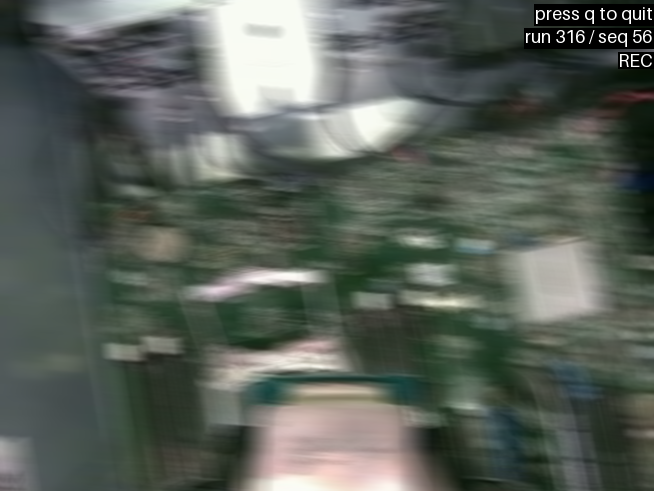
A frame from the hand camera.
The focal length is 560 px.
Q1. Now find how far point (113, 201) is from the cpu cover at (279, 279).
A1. Roughly 10.5 cm in a straight line.

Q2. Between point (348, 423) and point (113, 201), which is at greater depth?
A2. Probably point (113, 201).

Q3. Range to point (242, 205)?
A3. It's 31.6 cm away.

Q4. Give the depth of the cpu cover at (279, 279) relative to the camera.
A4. That's 30.8 cm.

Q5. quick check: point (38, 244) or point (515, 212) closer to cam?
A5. point (38, 244)

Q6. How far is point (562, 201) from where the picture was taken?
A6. Depth: 32.0 cm.

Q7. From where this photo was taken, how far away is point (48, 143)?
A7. Somewhere near 28.4 cm.

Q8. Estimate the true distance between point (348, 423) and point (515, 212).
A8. Roughly 20.8 cm.

